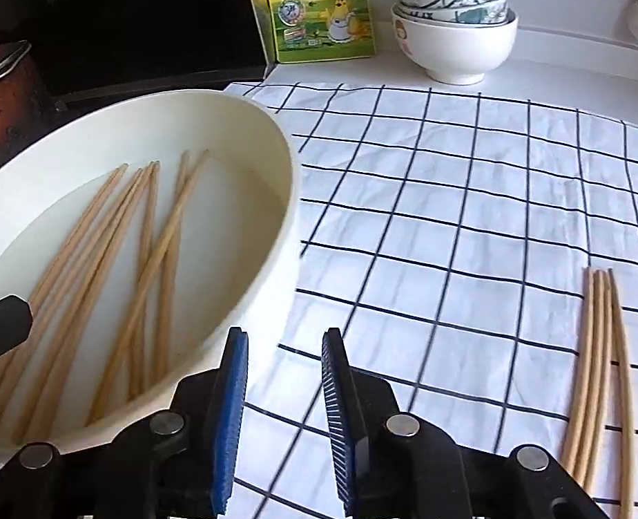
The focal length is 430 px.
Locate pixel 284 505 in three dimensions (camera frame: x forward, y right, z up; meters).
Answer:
(0.172, -0.014, -0.113)

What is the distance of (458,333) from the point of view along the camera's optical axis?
22.1 cm

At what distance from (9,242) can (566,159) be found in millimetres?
476

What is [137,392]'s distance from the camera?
19.0cm

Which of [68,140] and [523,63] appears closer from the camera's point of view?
[68,140]

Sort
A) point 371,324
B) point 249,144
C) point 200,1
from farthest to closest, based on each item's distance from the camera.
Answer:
point 200,1
point 249,144
point 371,324

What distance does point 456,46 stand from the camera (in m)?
0.349

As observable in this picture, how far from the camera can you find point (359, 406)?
0.085m

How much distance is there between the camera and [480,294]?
235 mm

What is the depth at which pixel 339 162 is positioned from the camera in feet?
1.102

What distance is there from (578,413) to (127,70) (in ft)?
2.107

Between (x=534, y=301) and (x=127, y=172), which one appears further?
(x=127, y=172)

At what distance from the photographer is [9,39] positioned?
51.8 cm

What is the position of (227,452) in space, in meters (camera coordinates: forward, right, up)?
(0.074, -0.017, -0.037)

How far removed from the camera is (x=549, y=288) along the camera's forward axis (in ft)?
0.745

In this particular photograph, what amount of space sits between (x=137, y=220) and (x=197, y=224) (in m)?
0.054

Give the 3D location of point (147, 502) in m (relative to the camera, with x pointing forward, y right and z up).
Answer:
(0.055, -0.026, -0.039)

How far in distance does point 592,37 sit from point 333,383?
0.540m

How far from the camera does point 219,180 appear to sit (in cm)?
29.9

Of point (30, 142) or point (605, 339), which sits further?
point (30, 142)

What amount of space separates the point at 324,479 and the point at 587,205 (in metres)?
0.256

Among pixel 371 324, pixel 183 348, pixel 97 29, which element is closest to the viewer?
pixel 183 348

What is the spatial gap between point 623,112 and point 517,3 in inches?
7.08
